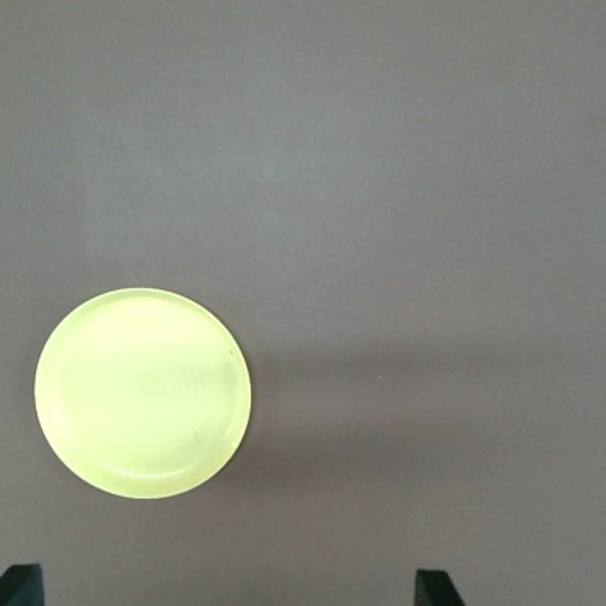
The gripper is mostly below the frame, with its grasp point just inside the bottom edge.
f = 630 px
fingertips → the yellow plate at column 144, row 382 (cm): 40.3
